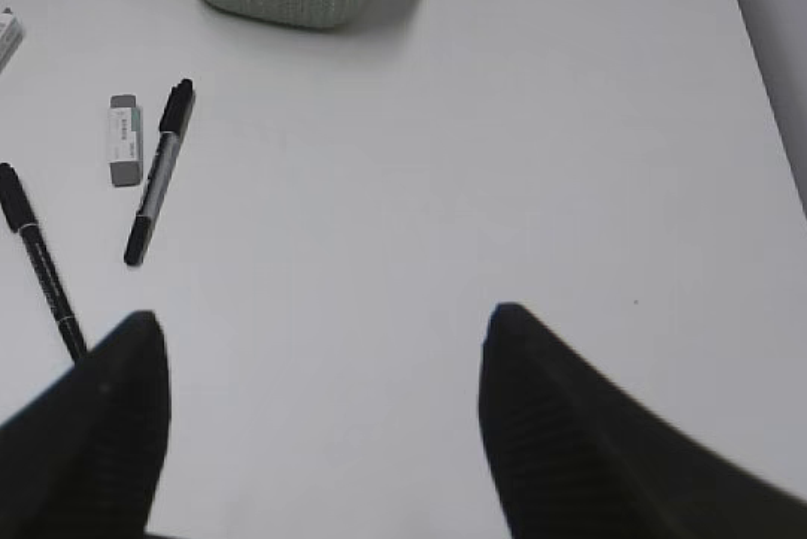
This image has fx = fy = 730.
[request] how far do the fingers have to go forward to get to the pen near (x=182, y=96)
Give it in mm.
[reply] 347 millimetres
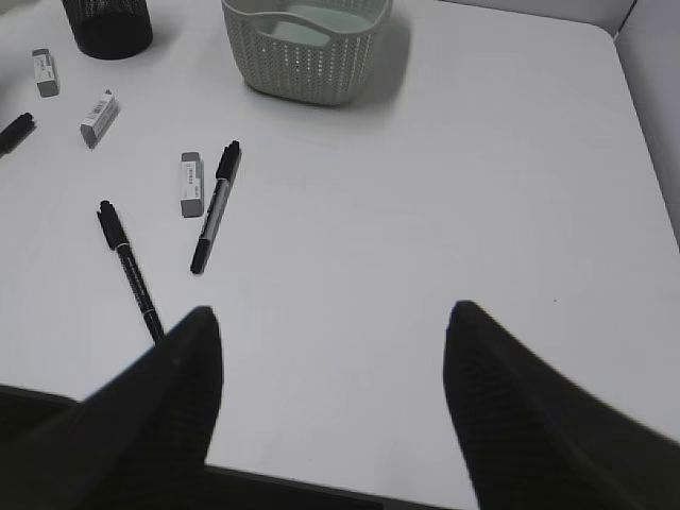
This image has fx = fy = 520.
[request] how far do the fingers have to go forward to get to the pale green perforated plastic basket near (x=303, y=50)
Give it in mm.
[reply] 384 millimetres
